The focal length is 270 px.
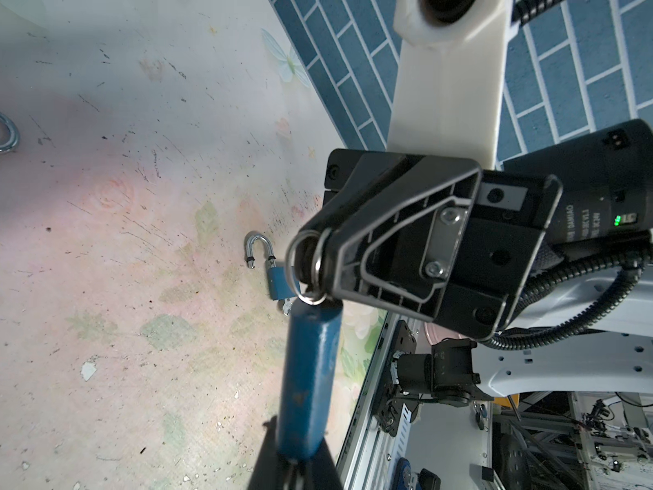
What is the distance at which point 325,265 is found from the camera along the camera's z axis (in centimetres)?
7.2

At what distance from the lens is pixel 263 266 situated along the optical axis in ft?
1.117

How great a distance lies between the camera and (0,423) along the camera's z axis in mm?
142

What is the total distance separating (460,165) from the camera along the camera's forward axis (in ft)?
0.356

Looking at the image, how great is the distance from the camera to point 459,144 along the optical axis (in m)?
0.122

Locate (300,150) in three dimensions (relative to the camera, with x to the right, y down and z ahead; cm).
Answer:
(-4.8, -14.3, 46.3)

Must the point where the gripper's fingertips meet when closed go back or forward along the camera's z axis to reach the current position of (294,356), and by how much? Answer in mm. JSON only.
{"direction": "back", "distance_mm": 23}

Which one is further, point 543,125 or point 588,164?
point 543,125

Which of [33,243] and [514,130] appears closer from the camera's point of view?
[33,243]

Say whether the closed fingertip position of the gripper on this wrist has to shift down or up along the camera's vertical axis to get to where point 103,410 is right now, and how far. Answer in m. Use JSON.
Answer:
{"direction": "down", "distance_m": 0.061}

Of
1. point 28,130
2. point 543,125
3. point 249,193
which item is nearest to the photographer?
point 28,130

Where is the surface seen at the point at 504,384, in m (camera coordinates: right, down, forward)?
(0.233, 0.175, 0.386)

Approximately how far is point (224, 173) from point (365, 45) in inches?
15.47

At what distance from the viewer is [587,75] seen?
47.5cm

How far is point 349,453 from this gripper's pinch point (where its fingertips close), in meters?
0.363

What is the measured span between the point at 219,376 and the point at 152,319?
0.283 feet

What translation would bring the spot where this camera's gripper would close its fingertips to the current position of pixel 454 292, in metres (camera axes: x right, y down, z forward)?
(0.064, -0.039, 0.031)

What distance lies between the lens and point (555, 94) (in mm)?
498

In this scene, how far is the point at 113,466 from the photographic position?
0.178 meters

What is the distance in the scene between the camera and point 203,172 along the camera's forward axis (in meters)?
0.308

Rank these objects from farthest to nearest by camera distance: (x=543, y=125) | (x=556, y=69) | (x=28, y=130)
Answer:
1. (x=543, y=125)
2. (x=556, y=69)
3. (x=28, y=130)

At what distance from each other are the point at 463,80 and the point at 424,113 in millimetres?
16

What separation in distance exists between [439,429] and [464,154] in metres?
0.656

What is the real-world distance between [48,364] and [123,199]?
0.448 ft

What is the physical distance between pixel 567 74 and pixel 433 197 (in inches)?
21.22

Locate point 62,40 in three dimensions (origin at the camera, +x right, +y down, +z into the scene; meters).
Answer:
(-0.236, -0.171, 0.231)
